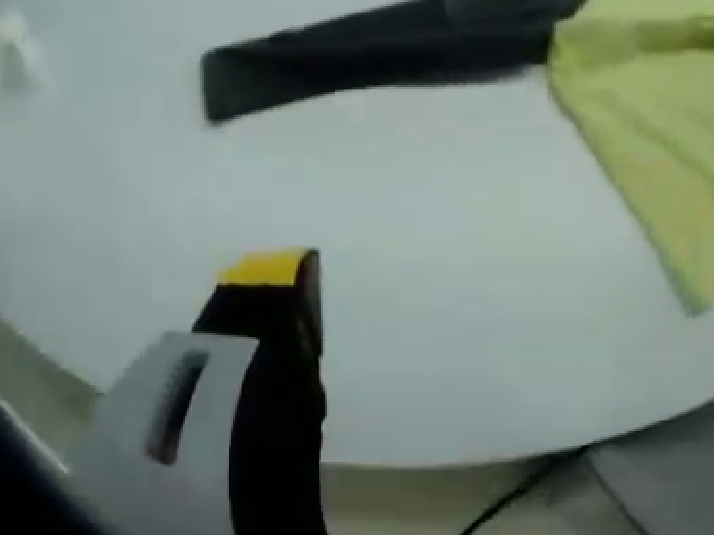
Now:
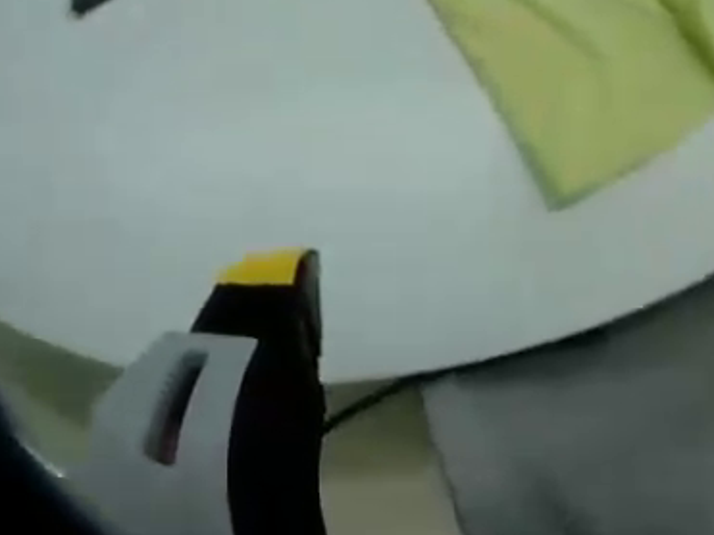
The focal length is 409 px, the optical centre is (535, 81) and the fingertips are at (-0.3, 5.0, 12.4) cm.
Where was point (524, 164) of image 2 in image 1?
[669, 284]
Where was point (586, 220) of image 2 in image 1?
[712, 323]
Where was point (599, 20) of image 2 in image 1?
out of view
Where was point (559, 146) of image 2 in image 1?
[698, 271]
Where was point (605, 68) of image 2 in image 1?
out of view
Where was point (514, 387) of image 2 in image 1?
[674, 453]
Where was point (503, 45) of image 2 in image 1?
[651, 188]
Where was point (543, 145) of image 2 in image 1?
[686, 271]
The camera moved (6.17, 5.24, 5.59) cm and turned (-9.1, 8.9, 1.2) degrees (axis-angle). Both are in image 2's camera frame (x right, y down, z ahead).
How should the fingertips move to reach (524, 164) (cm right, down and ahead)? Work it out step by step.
In image 1: (669, 284)
Lens distortion: too large to triangulate
Depth by eye ≈ 21.4 cm
Right of the camera = (x − centre x) × depth ÷ focal length = (524 − 535) × 21.4 ÷ 409 = -0.6 cm
Down from the camera = (y − centre y) × depth ÷ focal length = (164 − 81) × 21.4 ÷ 409 = 4.3 cm
Offset = (right, down, depth) − fingertips = (-0.6, 4.3, 21.4) − (-0.3, 5.0, 12.4) = (-0.3, -0.7, 9.0) cm
Would closing now pinch that exact spot? no
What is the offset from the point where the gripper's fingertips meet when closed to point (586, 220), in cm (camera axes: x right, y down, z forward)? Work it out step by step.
In image 1: (712, 323)
Lens distortion: too large to triangulate
Depth by eye ≈ 20.7 cm
Right of the camera ≈ 2.7 cm
Down from the camera ≈ 7.4 cm
Offset = (right, down, depth) − fingertips = (2.7, 7.4, 20.7) − (-0.3, 5.0, 12.4) = (3.0, 2.4, 8.3) cm
Would closing now pinch that exact spot? no
